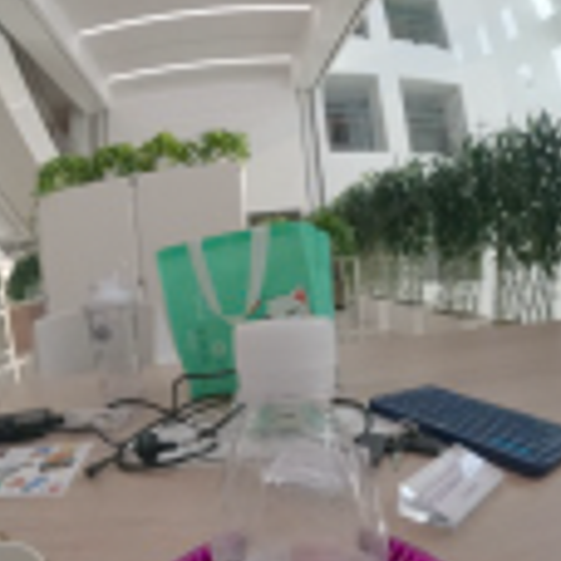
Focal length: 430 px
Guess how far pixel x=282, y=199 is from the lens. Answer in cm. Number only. 742
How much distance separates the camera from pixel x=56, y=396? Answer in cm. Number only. 79
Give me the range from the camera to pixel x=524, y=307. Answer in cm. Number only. 275
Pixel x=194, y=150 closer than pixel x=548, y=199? No.
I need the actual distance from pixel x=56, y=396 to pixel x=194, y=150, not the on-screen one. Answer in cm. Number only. 261
